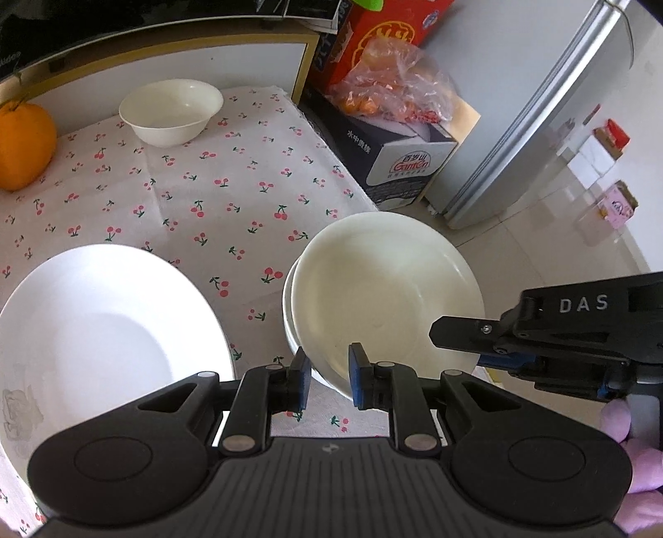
Seen from the camera, the fridge at column 539, row 104 lies at a depth of four hundred thirty-five millimetres.
In the comparison between the cherry-print cloth at column 216, row 186 and the cream deep plate at column 385, row 290, the closer to the camera is the cream deep plate.
The distance from the cherry-print cloth at column 216, row 186 to the cream deep plate at column 385, row 290 is one hundred eighty-six millimetres.
Seen from the camera, the small white bowl at column 172, row 112 lies at a depth of two hundred eighty-six millimetres.
The estimated depth of the carton at column 398, row 162 from the camera is five hundred eighty-one millimetres.
The 3D distance between the small white bowl at column 172, row 112 and the fridge at column 539, row 104 comes to six hundred forty-four millimetres.
Along the camera's viewing axis, the large white plate at column 104, row 323 is one hundred seventy-three millimetres out.
Pixel column 507, row 457 lies at roughly forty-nine millimetres from the camera.
